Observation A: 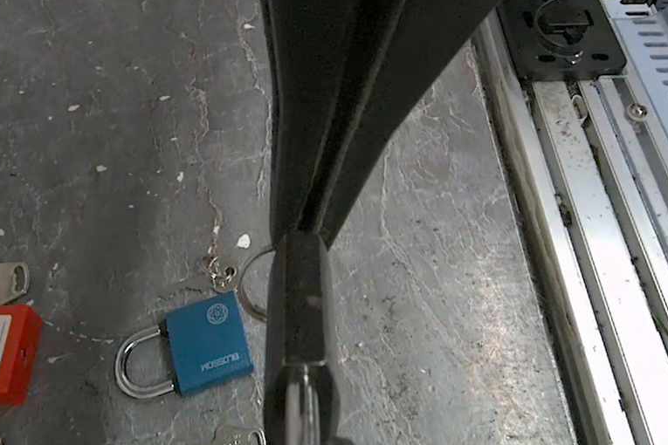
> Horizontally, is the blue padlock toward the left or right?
Left.
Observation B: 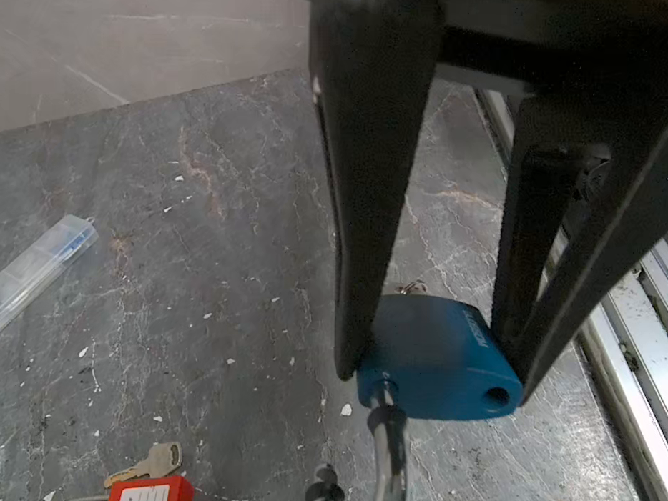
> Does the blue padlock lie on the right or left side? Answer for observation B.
Right.
